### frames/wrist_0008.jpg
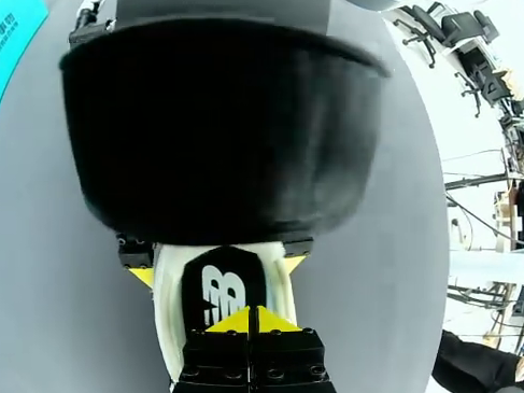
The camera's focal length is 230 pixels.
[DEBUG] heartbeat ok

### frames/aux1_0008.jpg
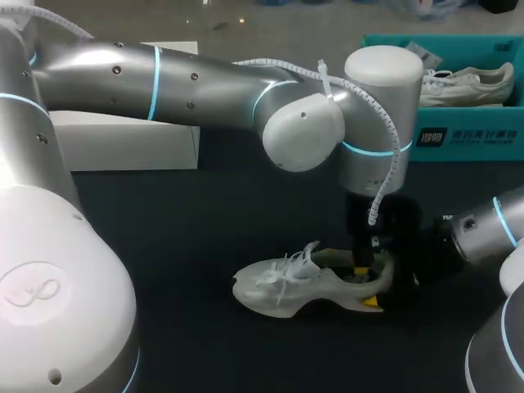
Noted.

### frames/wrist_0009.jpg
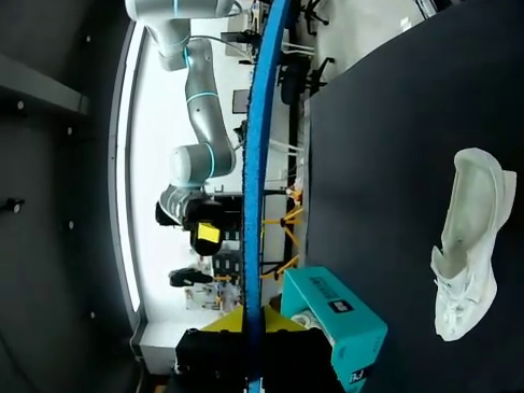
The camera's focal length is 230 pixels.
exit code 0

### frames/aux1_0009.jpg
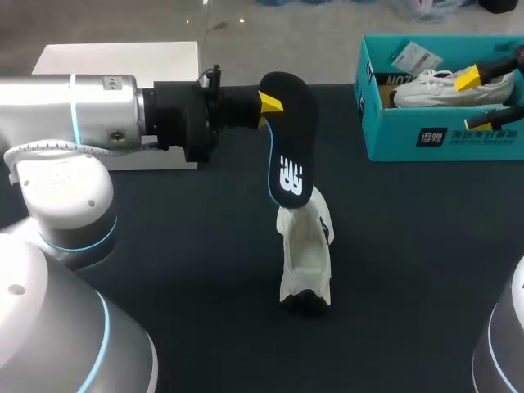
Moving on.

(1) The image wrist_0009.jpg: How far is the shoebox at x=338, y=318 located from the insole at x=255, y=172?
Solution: 20.6 inches
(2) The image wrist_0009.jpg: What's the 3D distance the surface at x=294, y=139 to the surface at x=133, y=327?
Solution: 154.5 inches
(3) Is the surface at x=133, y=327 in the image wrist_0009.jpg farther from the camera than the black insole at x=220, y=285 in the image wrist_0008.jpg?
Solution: Yes
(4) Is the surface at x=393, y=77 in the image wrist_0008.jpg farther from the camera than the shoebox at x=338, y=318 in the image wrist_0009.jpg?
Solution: No
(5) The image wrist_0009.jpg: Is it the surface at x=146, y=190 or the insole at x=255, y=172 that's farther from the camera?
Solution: The surface at x=146, y=190
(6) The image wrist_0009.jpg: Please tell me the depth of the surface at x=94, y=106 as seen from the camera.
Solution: 93.2 inches
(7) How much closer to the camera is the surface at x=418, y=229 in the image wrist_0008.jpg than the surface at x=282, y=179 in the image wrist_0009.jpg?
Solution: 120.6 inches
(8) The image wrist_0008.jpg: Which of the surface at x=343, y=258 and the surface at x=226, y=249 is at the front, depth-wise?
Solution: The surface at x=226, y=249
